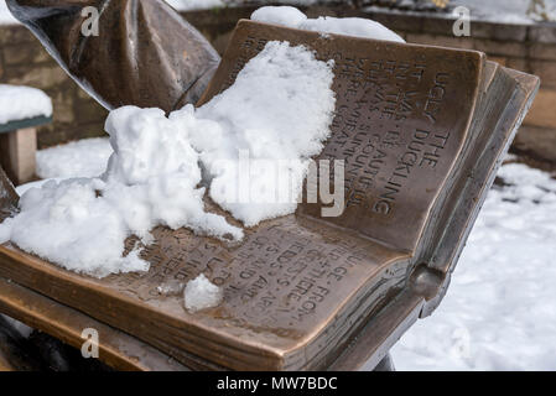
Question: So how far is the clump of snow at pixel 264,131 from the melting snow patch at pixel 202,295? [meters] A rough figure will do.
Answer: 0.4 m

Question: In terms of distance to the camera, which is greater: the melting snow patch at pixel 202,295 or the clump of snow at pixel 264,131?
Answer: The clump of snow

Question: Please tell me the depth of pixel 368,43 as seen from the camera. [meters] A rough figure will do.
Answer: 1.9 m

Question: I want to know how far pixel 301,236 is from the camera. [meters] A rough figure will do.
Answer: 1.8 m

